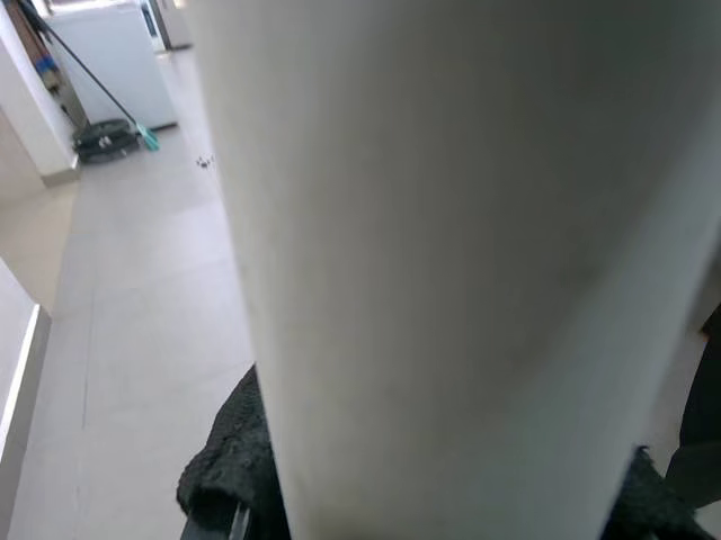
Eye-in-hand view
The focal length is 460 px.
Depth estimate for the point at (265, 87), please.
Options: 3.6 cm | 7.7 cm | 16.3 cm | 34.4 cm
7.7 cm
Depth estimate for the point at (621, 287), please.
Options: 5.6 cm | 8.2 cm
8.2 cm
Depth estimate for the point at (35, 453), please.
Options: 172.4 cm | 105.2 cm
105.2 cm
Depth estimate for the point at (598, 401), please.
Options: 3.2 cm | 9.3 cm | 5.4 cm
9.3 cm
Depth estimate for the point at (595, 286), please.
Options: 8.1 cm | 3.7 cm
8.1 cm
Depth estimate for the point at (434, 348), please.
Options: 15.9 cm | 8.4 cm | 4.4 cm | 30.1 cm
8.4 cm
